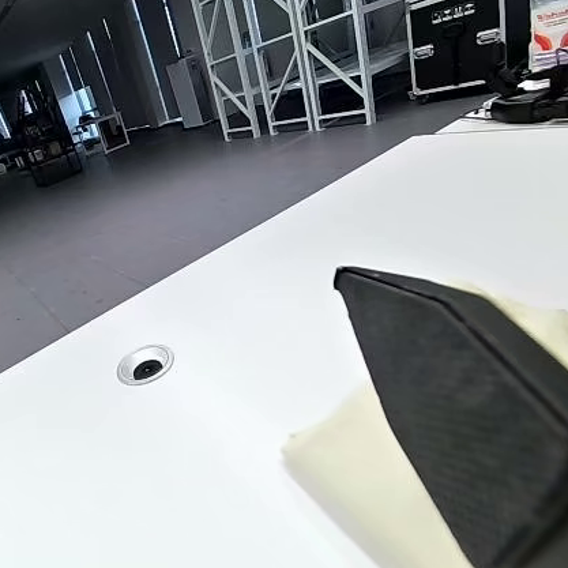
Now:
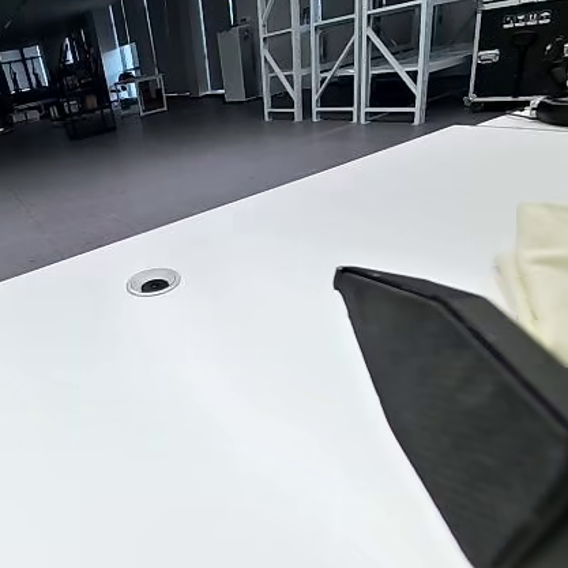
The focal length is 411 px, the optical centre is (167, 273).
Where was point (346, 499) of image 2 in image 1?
out of view
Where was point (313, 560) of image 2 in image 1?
out of view
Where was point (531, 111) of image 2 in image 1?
[486, 112]
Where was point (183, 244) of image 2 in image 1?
[169, 306]
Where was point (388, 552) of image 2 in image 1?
out of view
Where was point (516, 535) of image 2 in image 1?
on the gripper
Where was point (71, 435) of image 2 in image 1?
out of view
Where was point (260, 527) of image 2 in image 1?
out of view
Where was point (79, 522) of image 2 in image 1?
out of view
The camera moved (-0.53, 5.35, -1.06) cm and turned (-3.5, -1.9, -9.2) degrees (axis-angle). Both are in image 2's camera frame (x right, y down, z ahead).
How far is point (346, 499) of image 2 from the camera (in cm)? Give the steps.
Same point in image 1: out of view, so can't triangulate
Estimated depth ≈ 21.9 cm
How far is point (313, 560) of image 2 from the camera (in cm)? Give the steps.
Same point in image 1: out of view, so can't triangulate
Estimated depth ≈ 19.4 cm
